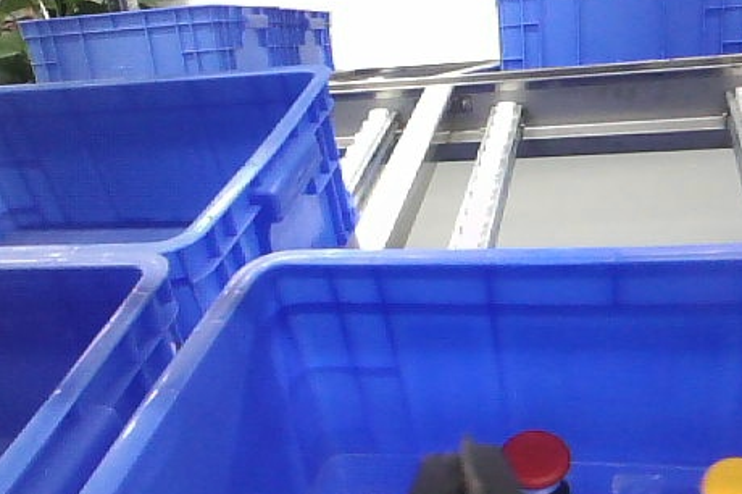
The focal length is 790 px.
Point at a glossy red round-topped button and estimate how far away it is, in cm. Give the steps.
Position in the image: (536, 452)
Opposite edges: (524, 431), (555, 483)
Size in the image = √((555 - 524)² + (483 - 431)²) = 61 px
Actual size ≈ 3.3 cm
Distance = focal length · actual size / size in the image = 790 · 3.3 / 61 = 42.7 cm
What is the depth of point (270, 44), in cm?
172.0
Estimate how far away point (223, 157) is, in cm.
80.9
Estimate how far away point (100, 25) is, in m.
1.557
